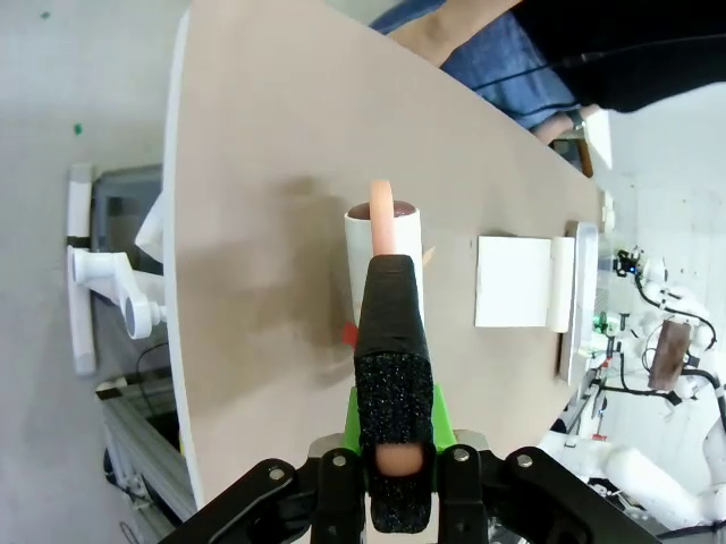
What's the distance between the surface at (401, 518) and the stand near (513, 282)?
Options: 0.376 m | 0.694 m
0.376 m
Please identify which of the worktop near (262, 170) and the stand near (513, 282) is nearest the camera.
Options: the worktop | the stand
the worktop
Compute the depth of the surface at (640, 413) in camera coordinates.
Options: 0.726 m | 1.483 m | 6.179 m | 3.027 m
3.027 m
